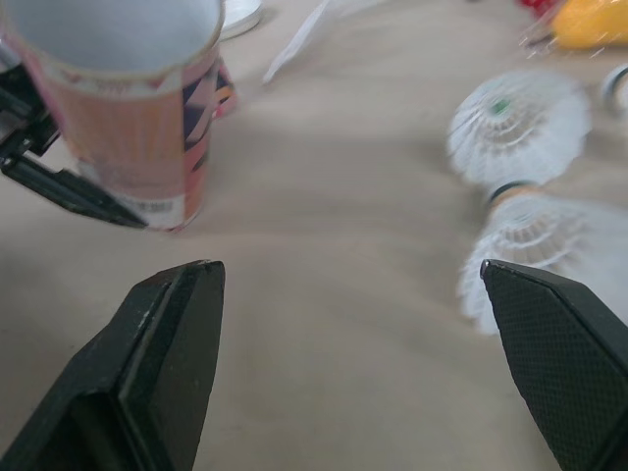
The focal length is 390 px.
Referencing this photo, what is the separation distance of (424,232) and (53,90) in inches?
6.58

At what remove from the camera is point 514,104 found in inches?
8.13

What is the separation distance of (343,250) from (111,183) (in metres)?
0.12

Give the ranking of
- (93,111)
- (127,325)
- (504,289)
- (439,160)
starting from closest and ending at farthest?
(127,325)
(504,289)
(93,111)
(439,160)

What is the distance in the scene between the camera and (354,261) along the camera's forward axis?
0.624 ft

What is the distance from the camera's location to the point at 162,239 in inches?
9.37

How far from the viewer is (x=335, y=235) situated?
20.6cm

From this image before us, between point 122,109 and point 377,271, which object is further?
point 377,271

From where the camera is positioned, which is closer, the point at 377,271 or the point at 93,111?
the point at 93,111

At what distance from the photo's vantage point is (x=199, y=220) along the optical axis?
24.3 centimetres

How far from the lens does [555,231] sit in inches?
6.33

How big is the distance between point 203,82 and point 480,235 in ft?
0.47

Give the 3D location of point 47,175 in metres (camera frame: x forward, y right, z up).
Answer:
(0.199, -0.141, 0.032)

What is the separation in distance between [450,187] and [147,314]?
18.9cm

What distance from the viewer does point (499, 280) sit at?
92 millimetres

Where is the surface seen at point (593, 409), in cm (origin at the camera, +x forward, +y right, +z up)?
(6.2, 4.5, -2.8)

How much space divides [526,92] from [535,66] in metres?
0.11

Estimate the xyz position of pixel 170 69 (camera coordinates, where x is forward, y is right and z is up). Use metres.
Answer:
(0.133, -0.051, 0.058)

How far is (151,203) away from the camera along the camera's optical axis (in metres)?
0.20

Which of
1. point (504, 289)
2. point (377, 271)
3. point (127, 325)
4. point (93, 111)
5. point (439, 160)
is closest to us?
point (127, 325)

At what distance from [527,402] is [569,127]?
0.17 meters

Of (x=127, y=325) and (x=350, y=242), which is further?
(x=350, y=242)

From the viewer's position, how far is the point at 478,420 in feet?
0.40
